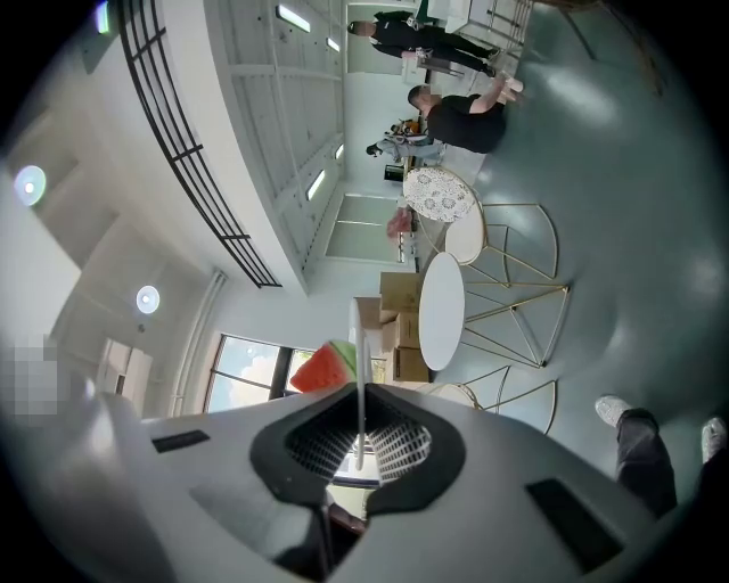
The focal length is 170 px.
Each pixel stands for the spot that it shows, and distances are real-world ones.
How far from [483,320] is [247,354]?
4.12m

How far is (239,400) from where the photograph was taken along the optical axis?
274.9 centimetres

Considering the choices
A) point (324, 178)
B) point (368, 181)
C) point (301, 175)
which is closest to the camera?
point (301, 175)

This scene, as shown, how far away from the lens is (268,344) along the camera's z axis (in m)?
3.27

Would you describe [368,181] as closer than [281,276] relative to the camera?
No

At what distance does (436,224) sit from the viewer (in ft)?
10.16

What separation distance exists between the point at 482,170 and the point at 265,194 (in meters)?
2.37

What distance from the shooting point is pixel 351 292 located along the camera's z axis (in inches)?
148.90

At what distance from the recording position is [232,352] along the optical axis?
10.506 ft

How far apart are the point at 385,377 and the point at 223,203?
11.772ft

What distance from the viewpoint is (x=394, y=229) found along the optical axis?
4566mm

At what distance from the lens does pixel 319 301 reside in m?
3.66

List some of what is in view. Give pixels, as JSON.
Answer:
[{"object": "plate", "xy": [355, 342]}, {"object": "watermelon", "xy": [326, 367]}]

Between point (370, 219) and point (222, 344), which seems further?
point (370, 219)

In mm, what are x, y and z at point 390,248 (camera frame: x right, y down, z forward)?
(683, -1327, 4554)

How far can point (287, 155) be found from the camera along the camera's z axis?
236.0 centimetres

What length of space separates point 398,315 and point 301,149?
3.72 metres

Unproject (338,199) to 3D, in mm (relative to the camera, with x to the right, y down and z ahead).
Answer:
(-909, -3430, 5541)
